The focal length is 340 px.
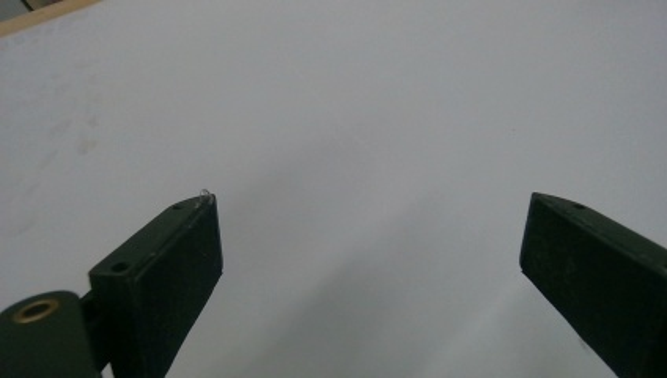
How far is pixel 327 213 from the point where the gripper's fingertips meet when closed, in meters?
0.056

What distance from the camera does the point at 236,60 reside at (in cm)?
24.4

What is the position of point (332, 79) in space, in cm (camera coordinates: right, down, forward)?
(-0.1, -7.2, 22.4)

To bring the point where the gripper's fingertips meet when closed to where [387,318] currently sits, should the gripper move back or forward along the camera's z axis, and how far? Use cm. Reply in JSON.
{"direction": "forward", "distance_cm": 2.4}

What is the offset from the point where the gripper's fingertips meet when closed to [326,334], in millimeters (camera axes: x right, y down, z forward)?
(-13, 51, 23)

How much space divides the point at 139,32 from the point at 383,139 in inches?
8.97

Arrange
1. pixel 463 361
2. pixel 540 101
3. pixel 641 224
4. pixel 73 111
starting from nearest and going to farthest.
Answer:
pixel 463 361, pixel 641 224, pixel 540 101, pixel 73 111

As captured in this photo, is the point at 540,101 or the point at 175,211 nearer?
the point at 175,211

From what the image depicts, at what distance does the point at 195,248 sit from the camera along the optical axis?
0.080 m

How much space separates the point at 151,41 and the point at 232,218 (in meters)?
0.186

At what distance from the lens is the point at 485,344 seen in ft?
0.425

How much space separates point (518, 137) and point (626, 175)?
0.170 ft

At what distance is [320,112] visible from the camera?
0.207 m

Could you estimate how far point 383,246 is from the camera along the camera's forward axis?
0.511 ft

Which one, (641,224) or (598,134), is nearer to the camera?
(641,224)

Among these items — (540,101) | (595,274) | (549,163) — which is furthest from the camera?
(540,101)

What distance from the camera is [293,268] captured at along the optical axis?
0.502 feet

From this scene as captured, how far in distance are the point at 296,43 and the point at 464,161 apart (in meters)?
0.151

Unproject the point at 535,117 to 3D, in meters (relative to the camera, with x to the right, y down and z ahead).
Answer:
(0.114, -0.040, 0.192)

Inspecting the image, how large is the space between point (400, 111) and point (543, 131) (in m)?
0.079

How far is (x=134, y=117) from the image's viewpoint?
21.8cm

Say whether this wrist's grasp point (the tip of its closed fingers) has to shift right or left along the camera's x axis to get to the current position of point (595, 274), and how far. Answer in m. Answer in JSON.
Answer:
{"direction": "right", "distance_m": 0.046}

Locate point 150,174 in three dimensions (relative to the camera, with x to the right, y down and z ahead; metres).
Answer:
(-0.103, -0.008, 0.190)

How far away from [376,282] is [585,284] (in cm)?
8.3

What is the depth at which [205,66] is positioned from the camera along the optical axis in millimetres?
243

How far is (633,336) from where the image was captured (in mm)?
64

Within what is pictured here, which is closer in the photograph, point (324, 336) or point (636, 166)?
point (324, 336)
